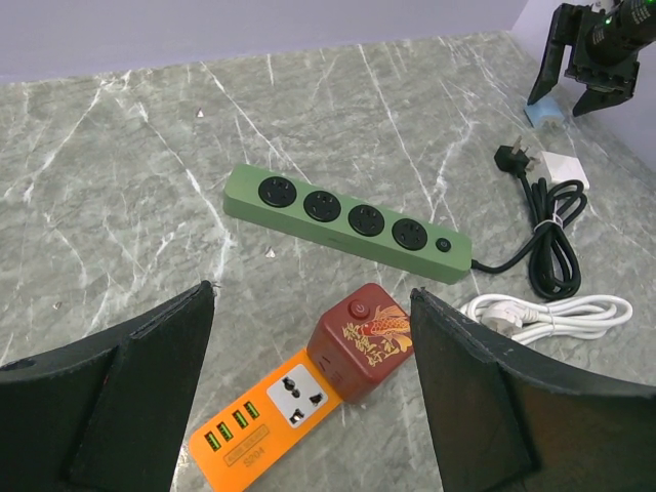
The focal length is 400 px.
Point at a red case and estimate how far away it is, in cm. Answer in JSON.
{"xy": [361, 342], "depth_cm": 25.7}
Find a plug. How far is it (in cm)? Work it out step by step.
Pixel: (510, 159)
Endpoints: (507, 146), (521, 176)
Size in the image = sqrt((521 - 507)^2 + (176 - 146)^2) = 33 px
True size: about 4.4 cm
Distance from the camera = focal length * true size / size in the image = 400 * 4.4 / 33 = 53.3 cm
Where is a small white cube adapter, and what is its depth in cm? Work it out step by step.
Pixel: (557, 168)
Endpoints: (536, 165), (586, 176)
Size in the image = sqrt((586 - 536)^2 + (176 - 165)^2) = 51 px
True size: about 6.3 cm
Distance from the camera = focal length * true size / size in the image = 400 * 6.3 / 51 = 49.4 cm
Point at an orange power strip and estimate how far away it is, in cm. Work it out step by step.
Pixel: (247, 438)
Endpoints: (204, 472), (324, 379)
Size in the image = sqrt((324 - 204)^2 + (472 - 379)^2) = 152 px
True size: about 10.0 cm
Distance from the camera = focal length * true size / size in the image = 400 * 10.0 / 152 = 26.3 cm
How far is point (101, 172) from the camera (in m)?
0.387
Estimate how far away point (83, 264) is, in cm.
33.7
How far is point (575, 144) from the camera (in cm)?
59.5
